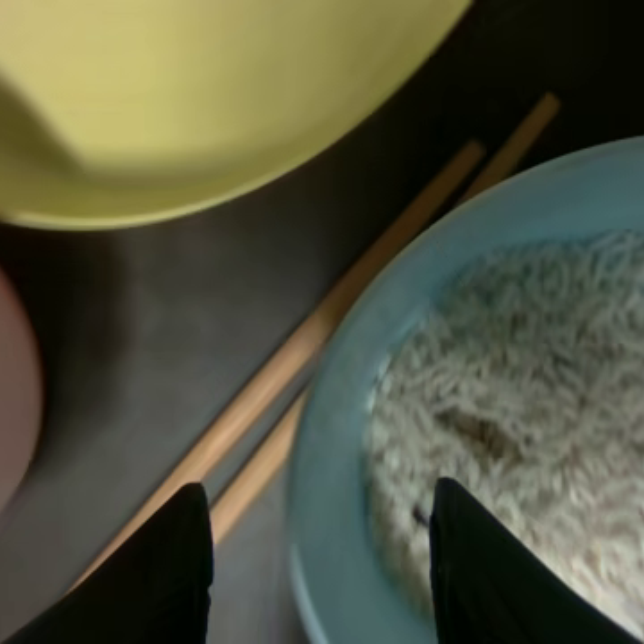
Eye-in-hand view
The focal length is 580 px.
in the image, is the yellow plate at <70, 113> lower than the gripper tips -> no
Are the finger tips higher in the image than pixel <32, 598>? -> yes
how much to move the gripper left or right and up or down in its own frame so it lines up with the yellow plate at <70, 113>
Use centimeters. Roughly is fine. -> 6 cm to the left, 6 cm up
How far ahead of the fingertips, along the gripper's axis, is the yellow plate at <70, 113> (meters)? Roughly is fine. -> 0.08 m
